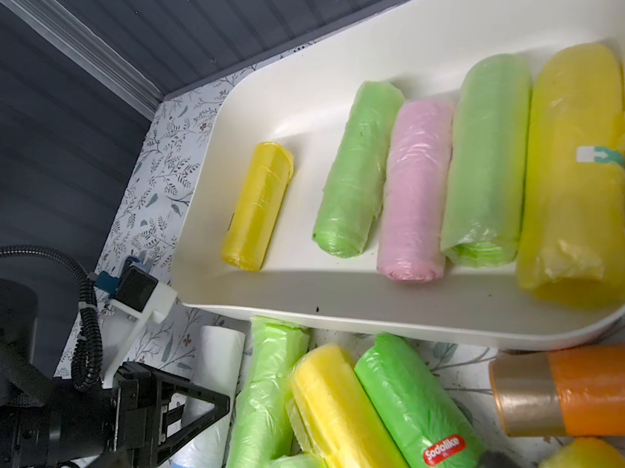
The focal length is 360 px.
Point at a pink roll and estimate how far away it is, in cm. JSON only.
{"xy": [412, 260], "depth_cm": 25.4}
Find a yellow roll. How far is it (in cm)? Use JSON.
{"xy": [245, 245], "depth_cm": 36.5}
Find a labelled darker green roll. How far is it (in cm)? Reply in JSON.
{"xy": [440, 444], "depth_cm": 21.0}
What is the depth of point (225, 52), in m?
0.609
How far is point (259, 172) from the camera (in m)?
0.385
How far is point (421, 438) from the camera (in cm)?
21.7
